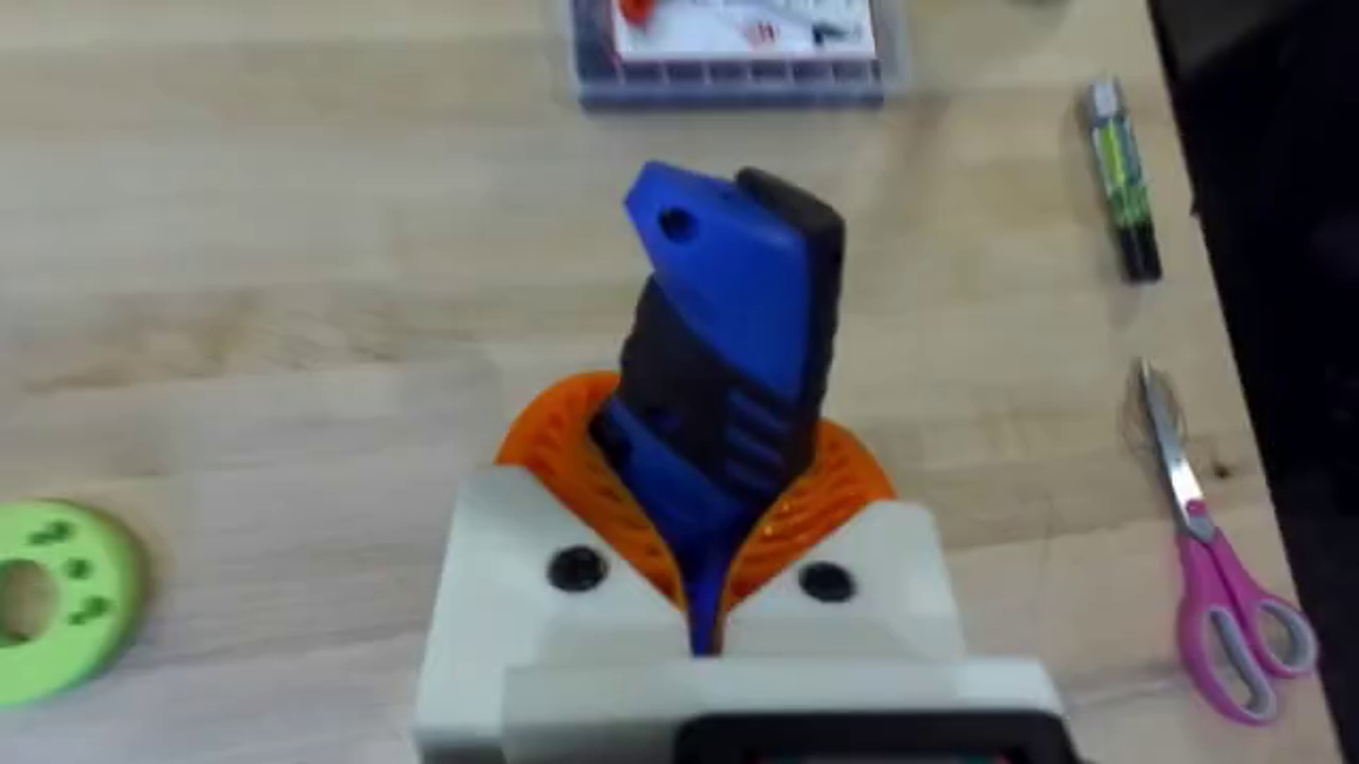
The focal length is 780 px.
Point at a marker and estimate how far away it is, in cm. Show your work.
Pixel: (1124, 179)
Opposite edges: (1096, 80), (1146, 280)
Size in the image = √((1146 − 1096)² + (280 − 80)²) = 206 px
Physical size ≈ 13.4 cm
Depth = focal length × physical size ÷ size in the image = 780 × 13.4 ÷ 206 = 50.7 cm
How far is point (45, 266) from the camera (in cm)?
38.4
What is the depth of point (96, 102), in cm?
40.2
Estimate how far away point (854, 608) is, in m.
0.115
